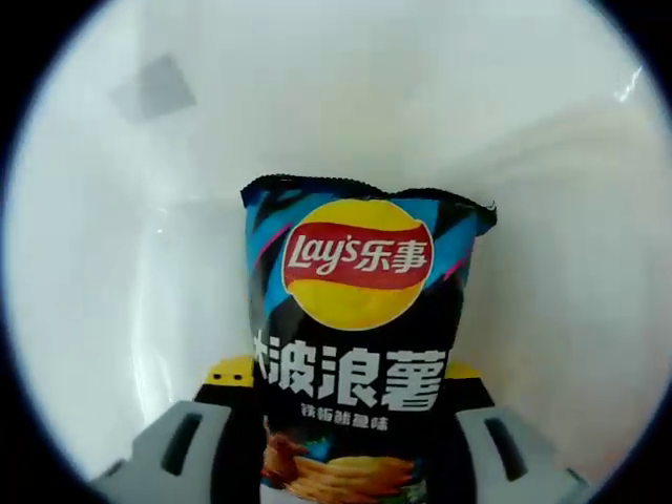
Need the farther of the spot at 247,328 and the spot at 528,298 from the camera.
[A] the spot at 528,298
[B] the spot at 247,328
-> [B] the spot at 247,328
What's the z-distance of the spot at 326,362 from the camera?
[A] 65 mm
[B] 94 mm
[C] 137 mm
-> [A] 65 mm
Could you estimate how far the spot at 366,232 is from the camera?
[A] 75 mm
[B] 122 mm
-> [A] 75 mm
